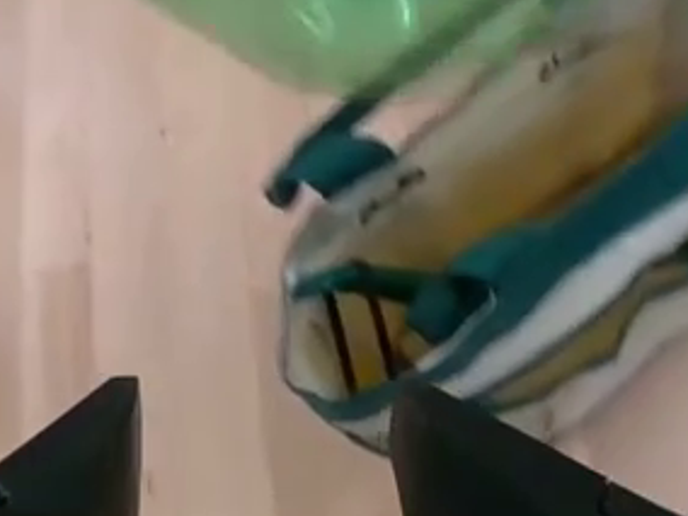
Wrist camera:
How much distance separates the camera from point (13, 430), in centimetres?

40.8 cm

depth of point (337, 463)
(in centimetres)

36.8 cm

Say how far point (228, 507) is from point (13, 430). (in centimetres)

13.5 cm

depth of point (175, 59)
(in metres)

0.471 m

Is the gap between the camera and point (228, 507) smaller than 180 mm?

no

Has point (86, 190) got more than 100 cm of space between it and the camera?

no

